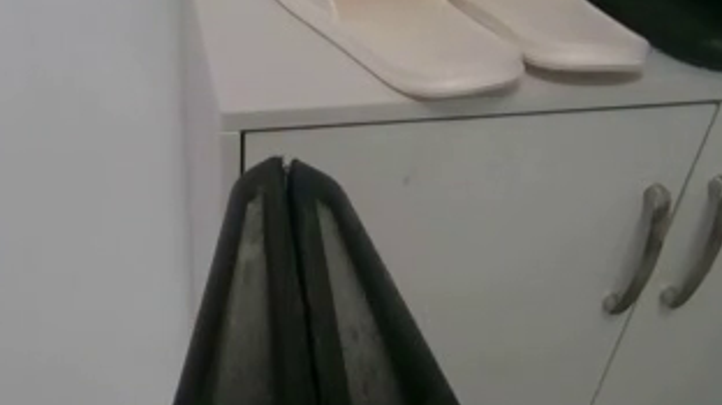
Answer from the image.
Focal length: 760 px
distance from the spot at pixel [33, 21] to the spot at pixel [625, 91] (cm): 41
relative depth the spot at pixel [660, 251] wrt the spot at pixel [625, 91] (cm): 6
distance camera to the spot at pixel [33, 21] (cm): 53
closer one (the spot at pixel [47, 396], the spot at pixel [468, 313]): spot at pixel [468, 313]
far object the spot at pixel [605, 202] vs the spot at pixel [75, 105]: spot at pixel [75, 105]
straight-line distance the spot at pixel [47, 396] to the spot at pixel [660, 251] (cm): 59
estimated 3D distance, the spot at pixel [605, 202] to the spot at pixel [75, 105] (cm): 39
